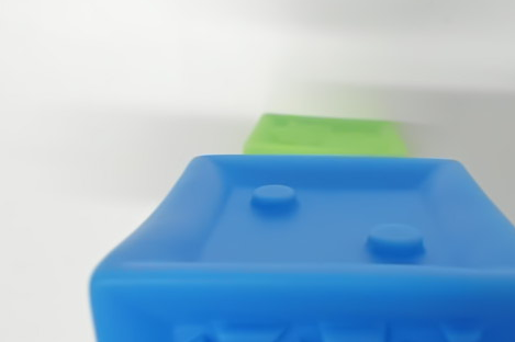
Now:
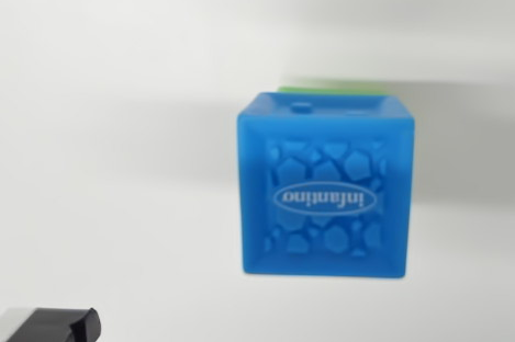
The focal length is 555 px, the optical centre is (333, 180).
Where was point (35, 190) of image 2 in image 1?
out of view
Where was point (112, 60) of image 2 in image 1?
[63, 78]
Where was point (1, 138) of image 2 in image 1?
out of view
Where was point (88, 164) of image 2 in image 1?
[35, 199]
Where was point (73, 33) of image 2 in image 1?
[15, 45]
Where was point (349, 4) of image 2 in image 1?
[347, 18]
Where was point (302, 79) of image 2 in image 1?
[290, 105]
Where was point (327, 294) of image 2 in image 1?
out of view
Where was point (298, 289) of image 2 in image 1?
out of view
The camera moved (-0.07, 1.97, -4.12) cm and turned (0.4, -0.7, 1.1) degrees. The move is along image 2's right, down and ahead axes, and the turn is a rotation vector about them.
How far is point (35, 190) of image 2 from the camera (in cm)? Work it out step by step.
In image 1: out of view, so can't triangulate
Estimated depth ~ 28.4 cm
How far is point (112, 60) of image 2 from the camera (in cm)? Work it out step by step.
In image 1: (63, 78)
Lens distortion: small
Without the rotation = (63, 78) rotated by (-0.4, 0.7, -1.1) degrees = (70, 88)
Shift in x = 70 - 112 = -42 px
Pixels from centre = 70 - 333 = -263 px
Depth = (focal length * move right - pixels from centre * move ahead) / shift = (555 * (-0.07) - (-263) * (-4.12)) / (-42) = (-38.85 - 1083.56) / (-42) = -1122.41 / (-42) = 26.7 cm
